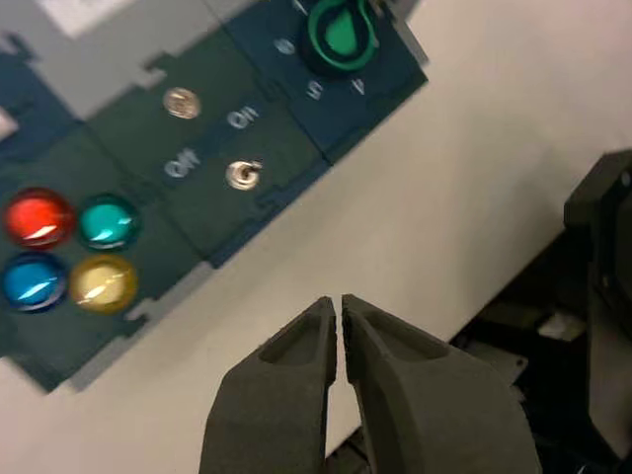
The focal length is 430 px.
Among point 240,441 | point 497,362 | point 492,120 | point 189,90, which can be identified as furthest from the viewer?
point 497,362

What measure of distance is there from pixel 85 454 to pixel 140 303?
0.154 meters

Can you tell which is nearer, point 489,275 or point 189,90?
point 189,90

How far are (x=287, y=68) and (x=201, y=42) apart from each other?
0.054 m

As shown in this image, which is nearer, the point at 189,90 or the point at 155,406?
the point at 189,90

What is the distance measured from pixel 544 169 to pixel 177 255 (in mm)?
405

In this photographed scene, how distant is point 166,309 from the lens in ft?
0.810

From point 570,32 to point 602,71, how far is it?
0.066 meters

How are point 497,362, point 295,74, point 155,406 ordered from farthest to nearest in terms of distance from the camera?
point 497,362 > point 155,406 > point 295,74

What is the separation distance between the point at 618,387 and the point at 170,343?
374 millimetres

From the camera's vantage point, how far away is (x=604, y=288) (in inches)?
13.78

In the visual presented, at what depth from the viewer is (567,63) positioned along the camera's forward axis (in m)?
0.476

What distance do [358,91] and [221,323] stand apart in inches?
8.03

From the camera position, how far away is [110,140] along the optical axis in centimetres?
23.5

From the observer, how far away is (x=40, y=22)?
0.223 m

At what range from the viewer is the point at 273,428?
2.72 inches

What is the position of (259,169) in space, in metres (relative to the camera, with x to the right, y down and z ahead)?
(-0.035, -0.042, 0.265)

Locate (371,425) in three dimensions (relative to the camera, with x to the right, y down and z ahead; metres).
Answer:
(0.014, 0.048, 0.109)

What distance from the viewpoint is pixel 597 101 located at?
497 millimetres

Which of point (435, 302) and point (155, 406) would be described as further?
point (435, 302)

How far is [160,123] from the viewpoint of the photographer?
0.802ft

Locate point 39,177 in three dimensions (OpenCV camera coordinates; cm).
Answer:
(-14.6, -3.2, 22.3)

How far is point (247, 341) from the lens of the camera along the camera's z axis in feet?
1.145
